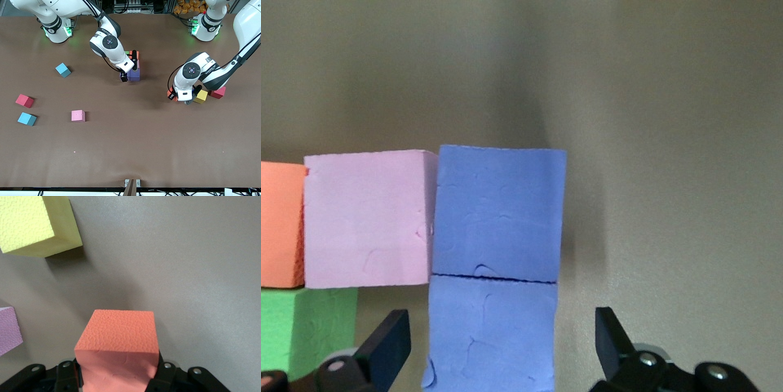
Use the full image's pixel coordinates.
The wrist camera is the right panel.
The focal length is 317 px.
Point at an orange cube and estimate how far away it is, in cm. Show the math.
Position in the image: (281, 224)
Edge pixels: (284, 163), (284, 289)
Span in pixels = 289 − 163 = 126 px
Real span ≈ 5.9 cm
Depth = focal length × real span ÷ span in pixels = 317 × 5.9 ÷ 126 = 14.8 cm
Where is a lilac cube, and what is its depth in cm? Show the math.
Position in the image: (369, 218)
Edge pixels: (370, 152), (370, 286)
Span in pixels = 286 − 152 = 134 px
Real span ≈ 6.2 cm
Depth = focal length × real span ÷ span in pixels = 317 × 6.2 ÷ 134 = 14.7 cm
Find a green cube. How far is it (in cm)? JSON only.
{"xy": [310, 330], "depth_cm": 16.1}
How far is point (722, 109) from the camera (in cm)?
19.6
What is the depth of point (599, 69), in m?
0.202
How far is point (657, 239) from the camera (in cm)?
19.4
